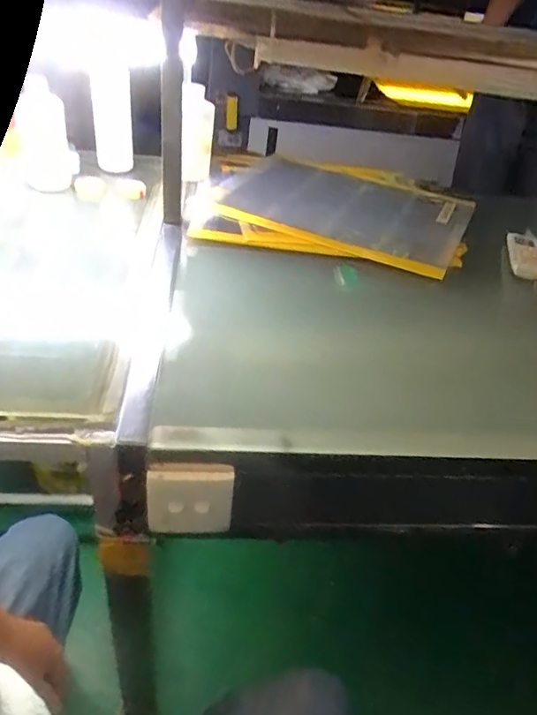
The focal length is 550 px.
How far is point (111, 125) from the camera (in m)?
0.959
